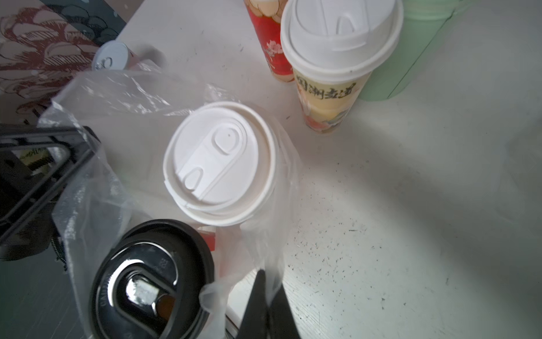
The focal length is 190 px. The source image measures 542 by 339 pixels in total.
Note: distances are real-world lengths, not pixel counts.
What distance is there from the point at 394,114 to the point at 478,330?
270 millimetres

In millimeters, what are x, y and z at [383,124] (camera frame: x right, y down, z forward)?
(169, -62, 295)

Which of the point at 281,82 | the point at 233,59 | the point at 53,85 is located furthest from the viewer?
the point at 53,85

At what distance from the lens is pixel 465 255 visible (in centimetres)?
25.1

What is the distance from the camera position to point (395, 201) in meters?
0.276

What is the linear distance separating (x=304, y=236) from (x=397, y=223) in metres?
0.127

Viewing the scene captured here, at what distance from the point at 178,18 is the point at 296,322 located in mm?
563

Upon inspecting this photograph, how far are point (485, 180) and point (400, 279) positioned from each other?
165 mm

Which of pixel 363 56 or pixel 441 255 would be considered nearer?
pixel 363 56

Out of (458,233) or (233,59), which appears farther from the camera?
(233,59)

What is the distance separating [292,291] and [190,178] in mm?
230

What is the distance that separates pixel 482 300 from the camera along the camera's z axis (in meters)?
0.241

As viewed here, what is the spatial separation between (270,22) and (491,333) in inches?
16.57

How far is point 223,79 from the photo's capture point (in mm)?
358

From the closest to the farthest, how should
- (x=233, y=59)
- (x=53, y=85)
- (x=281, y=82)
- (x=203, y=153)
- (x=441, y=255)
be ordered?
1. (x=203, y=153)
2. (x=441, y=255)
3. (x=281, y=82)
4. (x=233, y=59)
5. (x=53, y=85)

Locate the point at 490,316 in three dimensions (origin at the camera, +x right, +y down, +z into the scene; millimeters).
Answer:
(261, 164, 237)

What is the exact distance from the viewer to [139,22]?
423mm

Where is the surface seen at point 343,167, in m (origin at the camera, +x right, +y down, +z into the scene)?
(0.109, -0.003, 0.295)

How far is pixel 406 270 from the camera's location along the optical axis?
10.23 inches

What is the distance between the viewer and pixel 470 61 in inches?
11.34

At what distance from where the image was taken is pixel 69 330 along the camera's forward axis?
327 mm

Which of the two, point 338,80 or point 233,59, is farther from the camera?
point 233,59

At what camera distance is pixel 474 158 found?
26.7 centimetres
